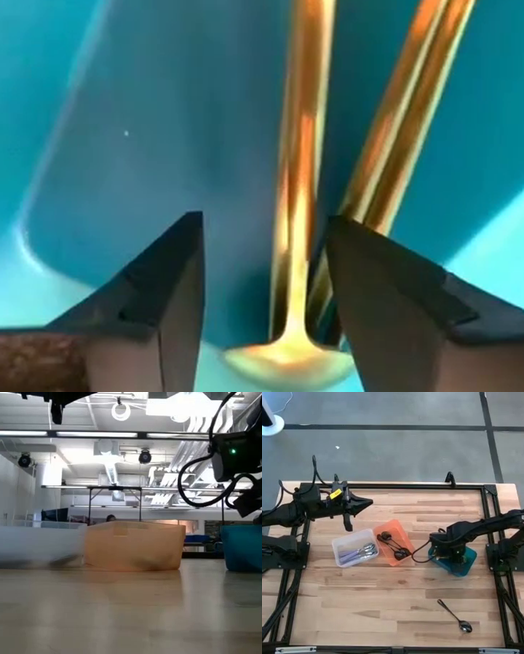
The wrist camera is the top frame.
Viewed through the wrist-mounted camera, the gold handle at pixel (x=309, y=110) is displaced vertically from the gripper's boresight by 3.0 centimetres up.
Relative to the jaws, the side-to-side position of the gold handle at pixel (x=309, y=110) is 0.5 centimetres right.
